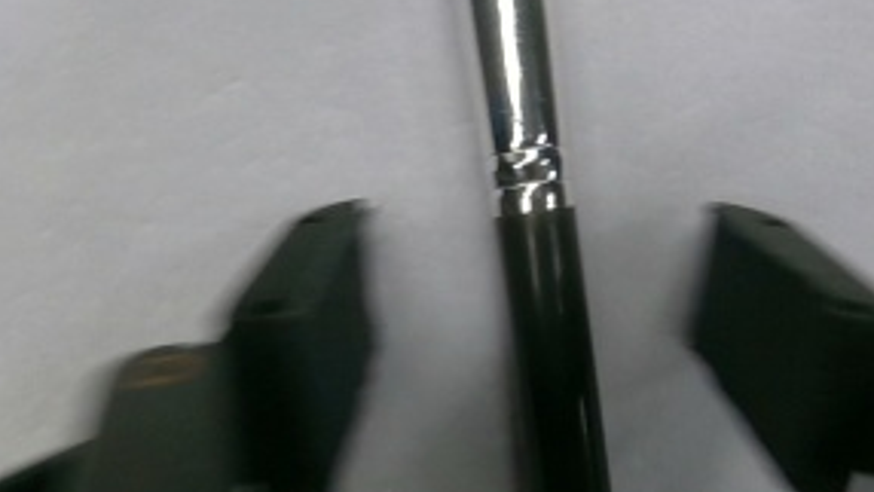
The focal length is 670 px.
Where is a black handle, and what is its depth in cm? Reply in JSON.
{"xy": [557, 411], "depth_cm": 9.4}
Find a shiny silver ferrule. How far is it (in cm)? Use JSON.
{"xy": [517, 56], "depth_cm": 9.6}
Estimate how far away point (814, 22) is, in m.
0.102
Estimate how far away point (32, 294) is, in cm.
10.2
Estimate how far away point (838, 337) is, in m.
0.068
